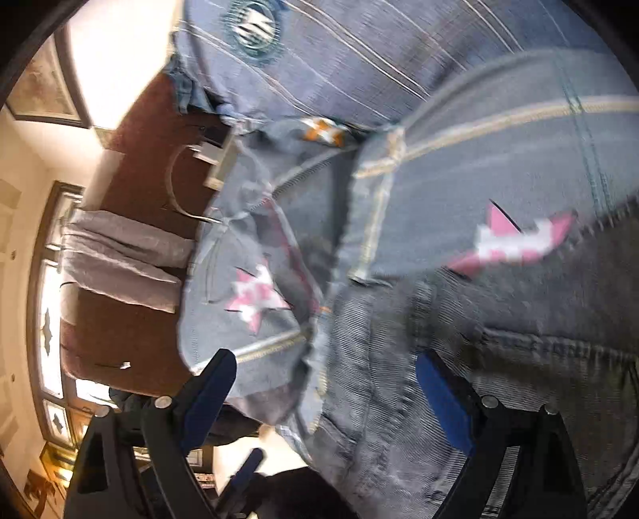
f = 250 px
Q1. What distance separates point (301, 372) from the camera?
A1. 0.294 metres

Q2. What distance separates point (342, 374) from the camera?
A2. 0.197 metres

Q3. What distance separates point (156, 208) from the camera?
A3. 0.406 metres

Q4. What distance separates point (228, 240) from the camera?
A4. 0.360 metres

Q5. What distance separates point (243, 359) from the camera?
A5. 0.301 metres

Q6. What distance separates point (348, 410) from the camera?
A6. 0.177 metres

